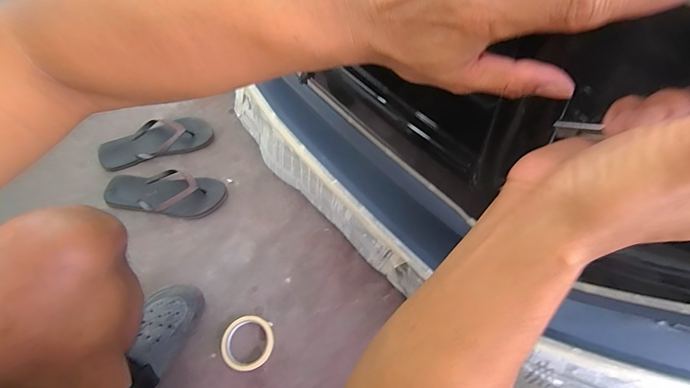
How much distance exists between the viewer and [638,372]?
0.488 m

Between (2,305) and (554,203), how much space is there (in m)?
0.457

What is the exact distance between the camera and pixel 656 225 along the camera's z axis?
0.144 m

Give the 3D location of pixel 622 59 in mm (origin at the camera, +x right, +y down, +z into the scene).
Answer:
(184, -89, 222)

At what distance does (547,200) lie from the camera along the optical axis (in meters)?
0.159

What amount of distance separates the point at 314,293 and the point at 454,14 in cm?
62.9

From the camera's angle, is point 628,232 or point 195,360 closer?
point 628,232

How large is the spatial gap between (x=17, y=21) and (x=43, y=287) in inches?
10.02

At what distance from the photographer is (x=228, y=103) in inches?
35.92

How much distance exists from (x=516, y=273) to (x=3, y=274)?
43.1cm

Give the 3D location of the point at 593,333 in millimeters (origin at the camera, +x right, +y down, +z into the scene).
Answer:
(355, 198, 477)

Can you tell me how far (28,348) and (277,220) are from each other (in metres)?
0.482

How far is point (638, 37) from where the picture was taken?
0.686 feet

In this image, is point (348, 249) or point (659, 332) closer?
point (659, 332)

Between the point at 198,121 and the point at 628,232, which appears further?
the point at 198,121

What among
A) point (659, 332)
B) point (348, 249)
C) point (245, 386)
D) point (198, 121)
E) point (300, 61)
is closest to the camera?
point (300, 61)

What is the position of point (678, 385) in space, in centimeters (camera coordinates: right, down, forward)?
(48.1, 27.7, 48.3)

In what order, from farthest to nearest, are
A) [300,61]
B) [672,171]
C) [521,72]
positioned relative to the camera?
[300,61] > [521,72] > [672,171]

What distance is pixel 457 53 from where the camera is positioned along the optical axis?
7.44 inches

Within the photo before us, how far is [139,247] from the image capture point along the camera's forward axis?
730 mm

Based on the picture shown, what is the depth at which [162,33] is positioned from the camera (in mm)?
199

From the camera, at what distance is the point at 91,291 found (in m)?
0.348

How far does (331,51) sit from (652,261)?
0.982ft
